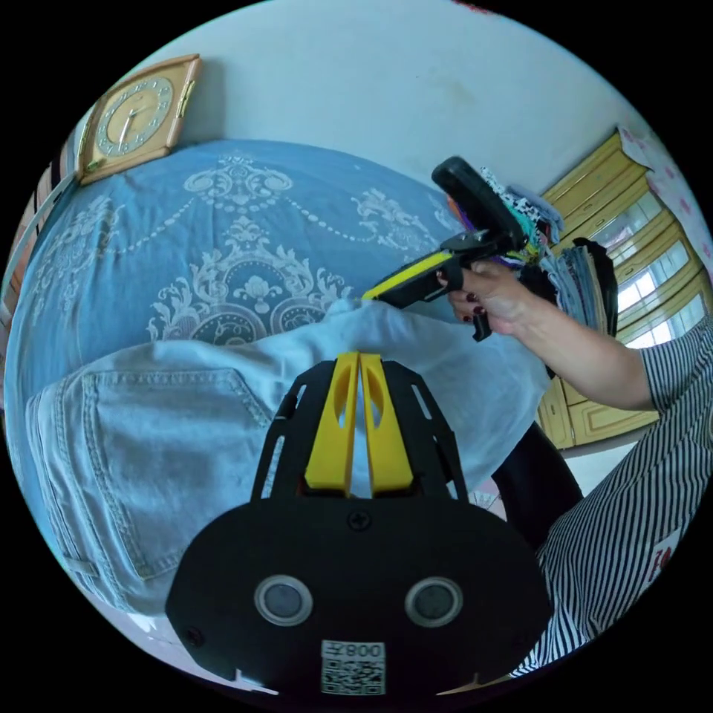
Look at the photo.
The depth of the surface at (212, 485) is 16.1 centimetres.
Looking through the camera, the surface at (431, 188) is about 84.4 centimetres away.
A straight line from the surface at (379, 447) to the surface at (390, 437) would be 0.6 centimetres long.
The additional distance from the camera to the surface at (379, 221), beyond the surface at (390, 437), is 40.4 centimetres.
From where the picture was taken, the surface at (231, 353) is about 20.0 centimetres away.
